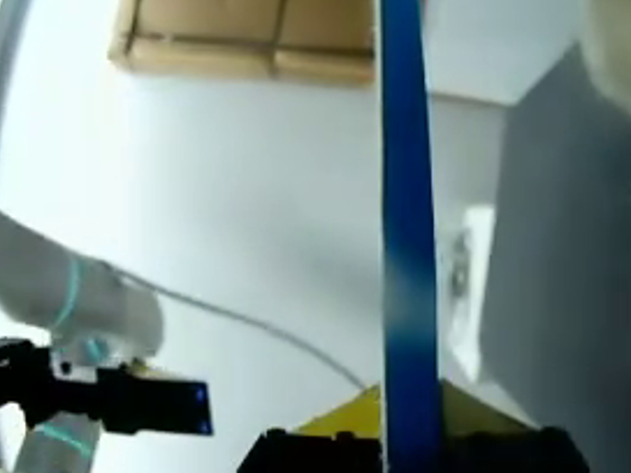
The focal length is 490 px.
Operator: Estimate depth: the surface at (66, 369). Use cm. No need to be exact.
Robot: 18 centimetres.
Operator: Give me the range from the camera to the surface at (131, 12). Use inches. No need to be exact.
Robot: Looks like 58 inches.
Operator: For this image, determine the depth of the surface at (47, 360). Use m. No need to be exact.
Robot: Somewhere near 0.18 metres.
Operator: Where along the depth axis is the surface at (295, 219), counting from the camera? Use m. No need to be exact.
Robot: 1.54 metres, roughly.
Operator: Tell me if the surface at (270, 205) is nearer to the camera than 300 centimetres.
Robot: yes
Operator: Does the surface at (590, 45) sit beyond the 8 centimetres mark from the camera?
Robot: yes
